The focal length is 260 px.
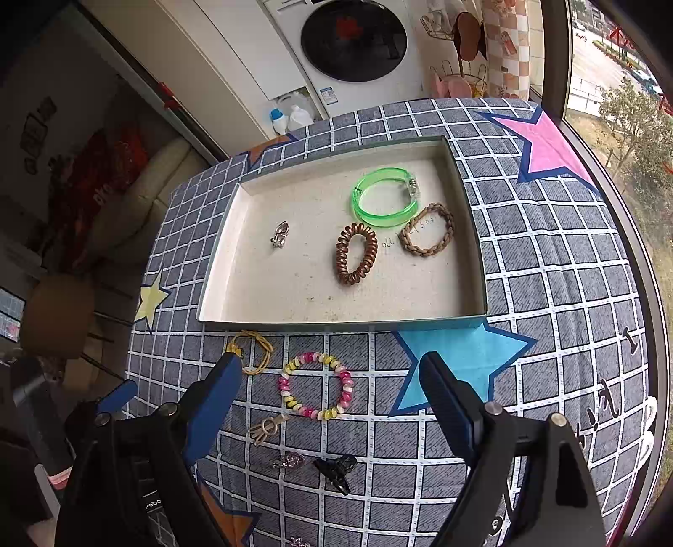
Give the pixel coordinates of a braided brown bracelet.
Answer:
(427,229)

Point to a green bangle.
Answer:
[385, 200]

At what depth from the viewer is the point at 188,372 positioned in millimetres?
292

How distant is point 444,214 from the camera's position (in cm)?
23.1

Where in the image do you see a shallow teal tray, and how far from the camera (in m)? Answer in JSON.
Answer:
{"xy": [337, 325], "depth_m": 0.207}

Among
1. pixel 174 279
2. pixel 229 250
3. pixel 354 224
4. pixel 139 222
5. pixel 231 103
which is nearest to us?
pixel 354 224

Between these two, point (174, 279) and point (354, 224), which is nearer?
point (354, 224)

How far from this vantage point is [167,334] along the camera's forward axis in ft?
1.098

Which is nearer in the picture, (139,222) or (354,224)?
(354,224)

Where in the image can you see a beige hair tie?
[267,429]

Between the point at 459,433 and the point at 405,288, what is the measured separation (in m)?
0.168

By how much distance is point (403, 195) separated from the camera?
263mm

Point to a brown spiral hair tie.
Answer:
[356,257]

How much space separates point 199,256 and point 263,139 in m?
1.000

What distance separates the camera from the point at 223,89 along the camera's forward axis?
79.2 centimetres

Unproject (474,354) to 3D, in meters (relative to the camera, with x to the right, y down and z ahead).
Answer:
(0.120, 0.056, 0.185)

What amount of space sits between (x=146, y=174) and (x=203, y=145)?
1.111 feet

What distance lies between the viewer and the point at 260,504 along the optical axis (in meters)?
0.194

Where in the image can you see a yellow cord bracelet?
[253, 349]

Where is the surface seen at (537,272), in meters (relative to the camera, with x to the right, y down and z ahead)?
(0.192, -0.013, 0.181)

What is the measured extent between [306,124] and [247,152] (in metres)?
0.940

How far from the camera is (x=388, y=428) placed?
0.189m

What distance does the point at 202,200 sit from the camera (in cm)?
43.2
